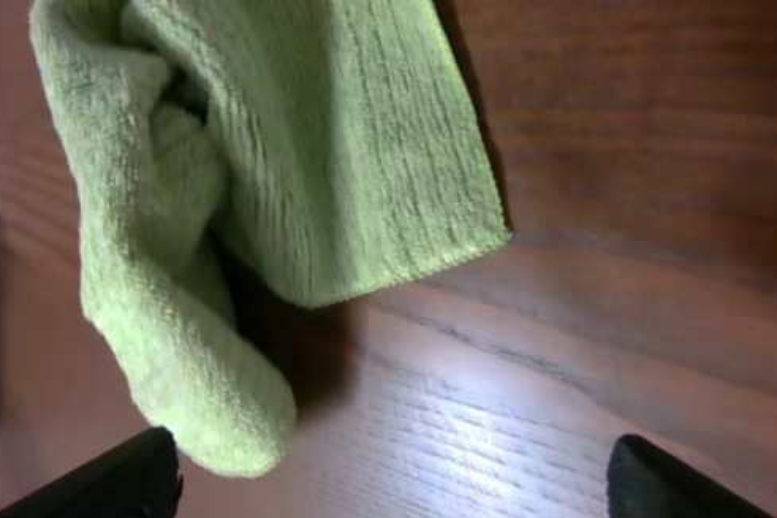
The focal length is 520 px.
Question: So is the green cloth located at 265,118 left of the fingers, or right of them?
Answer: Left

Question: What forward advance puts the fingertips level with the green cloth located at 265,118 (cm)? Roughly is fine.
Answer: 10 centimeters

